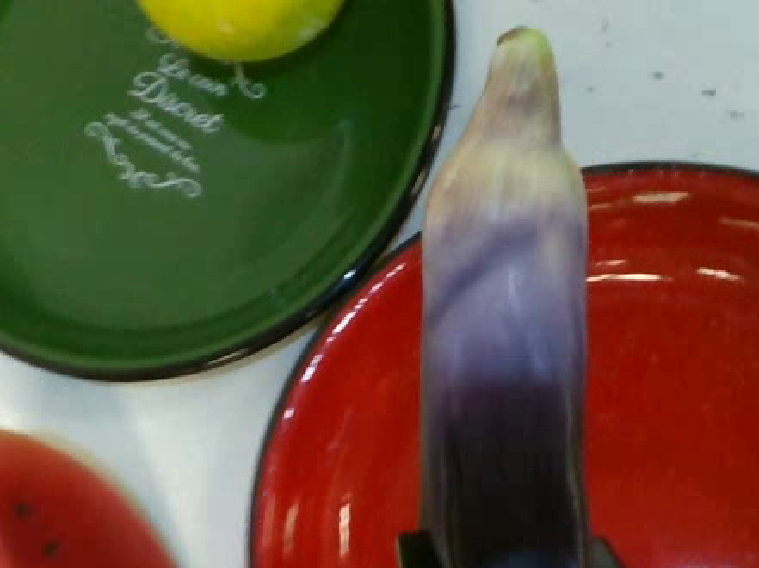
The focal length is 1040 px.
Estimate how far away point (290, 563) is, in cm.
34.7
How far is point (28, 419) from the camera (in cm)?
40.3
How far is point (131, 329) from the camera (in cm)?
38.7
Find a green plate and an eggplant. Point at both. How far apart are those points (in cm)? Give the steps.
Green plate: at (26, 240), depth: about 40.6 cm
Eggplant: at (508, 345), depth: about 15.5 cm
Difference in the image plane: about 15.2 cm
Depth difference = 40.6 - 15.5 = 25.1 cm
Straight-line distance = sqrt(difference in the image plane^2 + depth difference^2) = sqrt(15.2^2 + 25.1^2) = 29.3 cm
